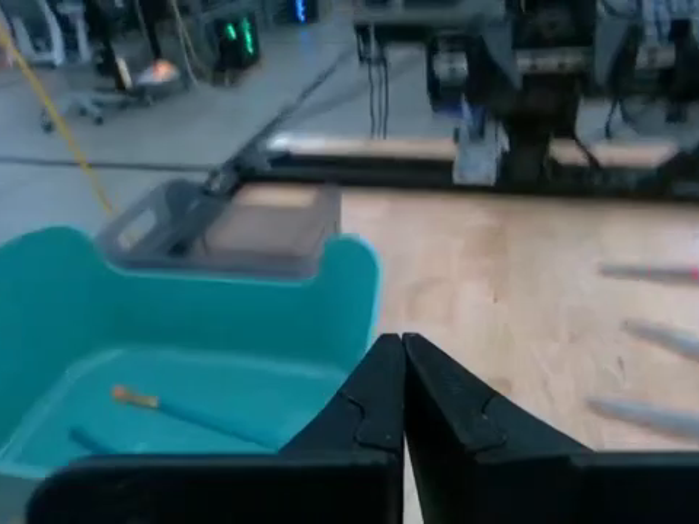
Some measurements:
* **the thin brush at (181,412) to pixel (603,294) straight line (centimeters):** 36.4
* **measured distance pixel (615,48) to pixel (80,141) (centimeters):** 368.0
* **estimated depth of the thin brush at (181,412) (centimeters):** 34.2
